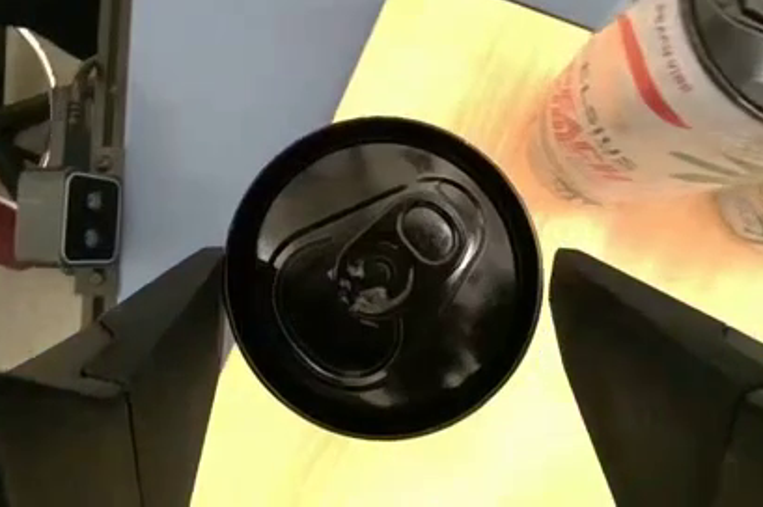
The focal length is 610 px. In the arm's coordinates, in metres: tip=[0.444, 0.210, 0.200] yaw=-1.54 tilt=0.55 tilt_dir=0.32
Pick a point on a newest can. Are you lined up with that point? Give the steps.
Newest can: pixel (379, 274)
Spot straight below the gripper: (400, 275)
Error right in the picture ≈ -0.003 m
Error up in the picture ≈ 0.000 m
Picture right, in the arm's axes = (cos(yaw), sin(yaw)) = (cos(-1.54), sin(-1.54)) = (0.031, -1.000)
Picture up, in the arm's axes = (-sin(yaw), cos(yaw)) = (1.000, 0.031)
Move = error right × picture right + error up × picture up = -0.003 × (0.031, -1.000) + 0.000 × (1.000, 0.031) = (0.000, 0.003) m
Target = tip + move = (0.444, 0.210) + (0.000, 0.003) = (0.444, 0.213) m
Distance to move = √(0.000² + 0.003²) = 0.003 m
Lined up (within 0.02 m)? 0.003 < 0.02, so yes
